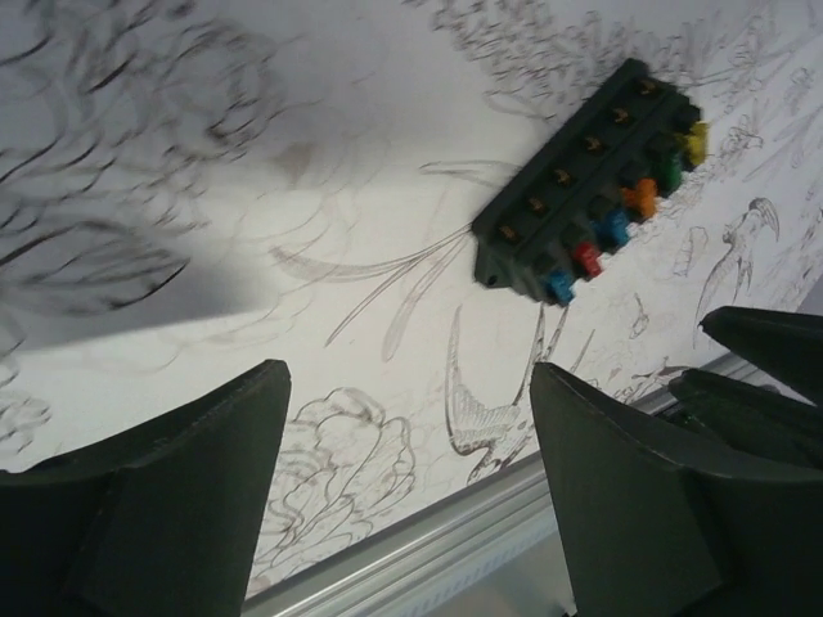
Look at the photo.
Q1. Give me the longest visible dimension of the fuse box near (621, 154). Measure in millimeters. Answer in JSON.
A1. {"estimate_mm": 101}

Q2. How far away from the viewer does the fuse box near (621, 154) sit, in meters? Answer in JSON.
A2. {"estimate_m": 0.188}

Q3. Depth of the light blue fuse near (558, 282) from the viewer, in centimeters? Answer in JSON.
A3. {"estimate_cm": 19.2}

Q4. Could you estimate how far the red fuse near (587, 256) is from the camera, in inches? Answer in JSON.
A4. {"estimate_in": 7.6}

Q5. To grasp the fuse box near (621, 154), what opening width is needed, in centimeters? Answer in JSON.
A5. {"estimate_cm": 4.7}

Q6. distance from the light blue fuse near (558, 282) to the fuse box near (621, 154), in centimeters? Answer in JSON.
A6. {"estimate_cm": 5.3}

